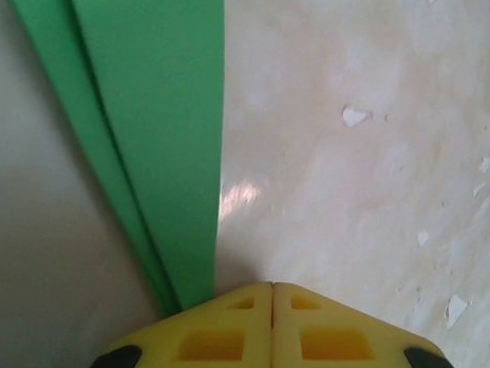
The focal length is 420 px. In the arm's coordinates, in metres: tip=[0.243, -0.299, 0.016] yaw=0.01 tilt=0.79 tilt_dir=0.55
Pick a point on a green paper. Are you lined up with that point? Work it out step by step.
Green paper: pixel (124, 14)
Going straight down, the gripper lands at: (264, 300)
Offset right in the picture ≈ -0.033 m
Offset up in the picture ≈ 0.058 m
Picture right, in the arm's axes = (cos(yaw), sin(yaw)) = (cos(0.01), sin(0.01)) = (1.000, 0.010)
Picture up, in the arm's axes = (-sin(yaw), cos(yaw)) = (-0.010, 1.000)
Move = offset right · picture right + offset up · picture up = -0.033 · (1.000, 0.010) + 0.058 · (-0.010, 1.000) = (-0.034, 0.058) m
New position = tip + move = (0.243, -0.299) + (-0.034, 0.058) = (0.209, -0.241) m
Length of the move = √((-0.034)² + 0.058²) = 0.067 m
Lined up (within 0.02 m)? 0.067 ≥ 0.02, so no
